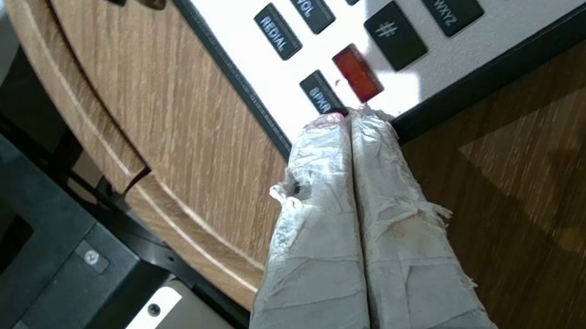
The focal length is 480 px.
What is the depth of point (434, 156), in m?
0.16
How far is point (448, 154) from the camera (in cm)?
16.2
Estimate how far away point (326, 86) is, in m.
0.13
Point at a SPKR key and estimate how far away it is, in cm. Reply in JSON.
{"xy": [321, 96], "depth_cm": 13.4}
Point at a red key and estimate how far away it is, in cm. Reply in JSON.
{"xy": [358, 73], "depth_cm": 12.5}
